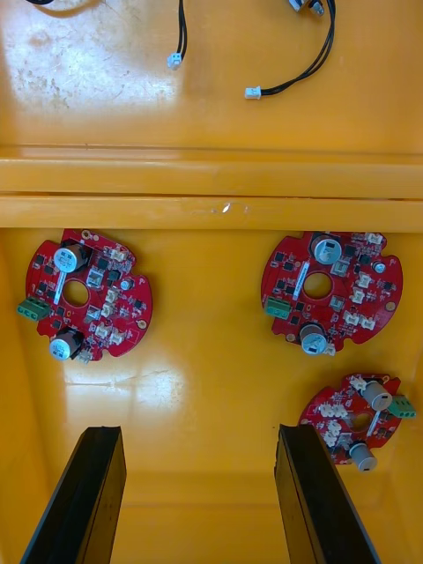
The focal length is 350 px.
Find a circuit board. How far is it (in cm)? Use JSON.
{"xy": [110, 318], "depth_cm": 23.6}
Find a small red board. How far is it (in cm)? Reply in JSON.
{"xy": [347, 397], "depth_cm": 25.9}
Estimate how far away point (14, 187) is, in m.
0.16
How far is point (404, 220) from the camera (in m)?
0.16
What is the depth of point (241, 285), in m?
0.24
